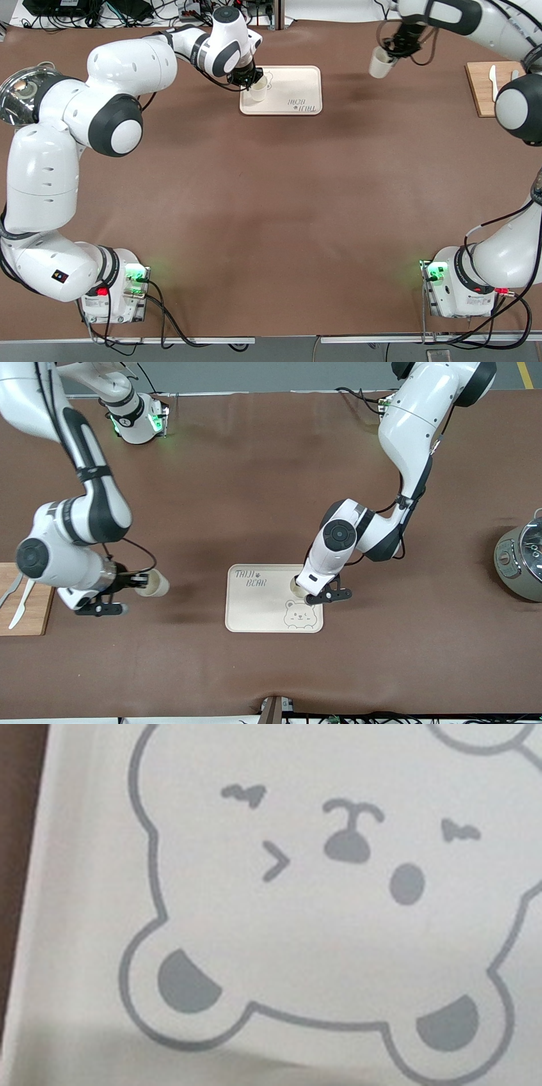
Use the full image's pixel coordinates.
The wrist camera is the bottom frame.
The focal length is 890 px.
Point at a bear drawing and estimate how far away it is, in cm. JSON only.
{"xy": [344, 883], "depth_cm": 20.5}
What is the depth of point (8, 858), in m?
0.20
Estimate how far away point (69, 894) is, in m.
0.20
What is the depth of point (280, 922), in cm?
20.5
